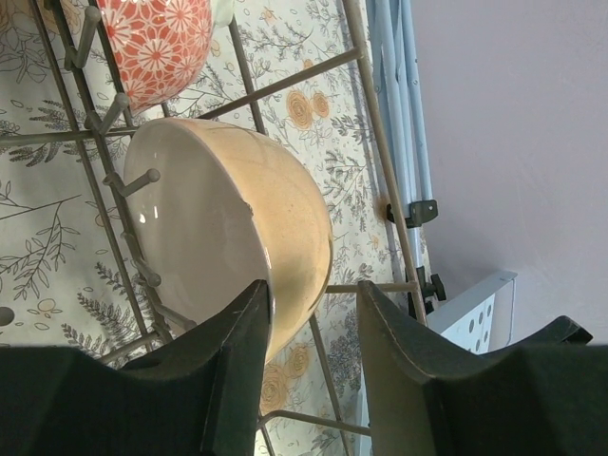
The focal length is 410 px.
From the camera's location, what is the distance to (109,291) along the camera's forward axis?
0.807ft

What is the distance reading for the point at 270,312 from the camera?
140mm

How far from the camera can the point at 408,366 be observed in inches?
2.75

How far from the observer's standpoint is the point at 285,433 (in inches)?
13.46

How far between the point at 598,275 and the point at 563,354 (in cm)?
66.0

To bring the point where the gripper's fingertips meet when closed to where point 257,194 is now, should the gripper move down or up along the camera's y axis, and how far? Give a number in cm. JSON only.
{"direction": "up", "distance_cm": 3.2}

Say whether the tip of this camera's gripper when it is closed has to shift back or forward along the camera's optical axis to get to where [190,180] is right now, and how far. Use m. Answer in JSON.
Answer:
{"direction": "forward", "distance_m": 0.027}

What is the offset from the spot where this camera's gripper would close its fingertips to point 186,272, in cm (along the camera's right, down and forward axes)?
(-6.0, 0.1, 4.9)

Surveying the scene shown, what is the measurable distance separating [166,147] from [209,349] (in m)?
0.108

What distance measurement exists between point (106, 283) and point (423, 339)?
0.213 meters

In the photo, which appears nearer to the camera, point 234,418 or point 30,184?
point 234,418

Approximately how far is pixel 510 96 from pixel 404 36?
20.1 centimetres

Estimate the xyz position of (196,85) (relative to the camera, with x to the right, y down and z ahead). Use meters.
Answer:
(-0.082, -0.108, 0.314)

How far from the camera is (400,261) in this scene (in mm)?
544

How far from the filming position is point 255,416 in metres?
0.109

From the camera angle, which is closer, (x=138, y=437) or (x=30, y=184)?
(x=138, y=437)

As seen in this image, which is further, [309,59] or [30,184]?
[309,59]

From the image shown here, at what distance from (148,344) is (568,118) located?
0.579 metres

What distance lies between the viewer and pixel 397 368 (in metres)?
0.072

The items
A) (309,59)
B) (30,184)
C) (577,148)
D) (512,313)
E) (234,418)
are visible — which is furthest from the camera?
(512,313)

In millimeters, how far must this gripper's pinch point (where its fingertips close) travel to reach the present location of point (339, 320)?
284

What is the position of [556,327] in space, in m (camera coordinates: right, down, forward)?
(0.149, 0.058, 0.232)

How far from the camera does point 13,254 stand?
21.1cm

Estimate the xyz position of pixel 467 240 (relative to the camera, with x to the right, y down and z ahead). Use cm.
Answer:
(26.9, 2.1, 65.7)

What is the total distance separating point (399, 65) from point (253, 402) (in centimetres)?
44.3

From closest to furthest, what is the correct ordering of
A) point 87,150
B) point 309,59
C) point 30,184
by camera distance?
point 30,184 < point 87,150 < point 309,59

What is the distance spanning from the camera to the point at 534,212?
23.20 inches
